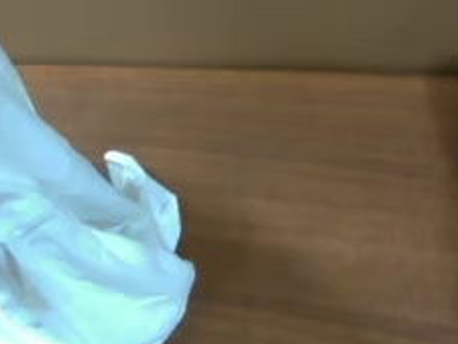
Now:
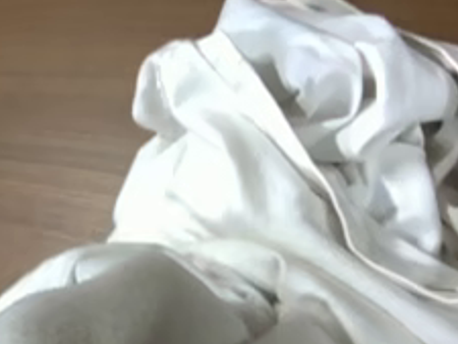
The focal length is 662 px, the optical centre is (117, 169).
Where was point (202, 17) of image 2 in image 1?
hidden
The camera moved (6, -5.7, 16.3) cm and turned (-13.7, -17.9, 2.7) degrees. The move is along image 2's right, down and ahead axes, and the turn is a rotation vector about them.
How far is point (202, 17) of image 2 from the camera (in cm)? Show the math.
Match in image 1: hidden, so can't triangulate
Depth ≈ 42.3 cm
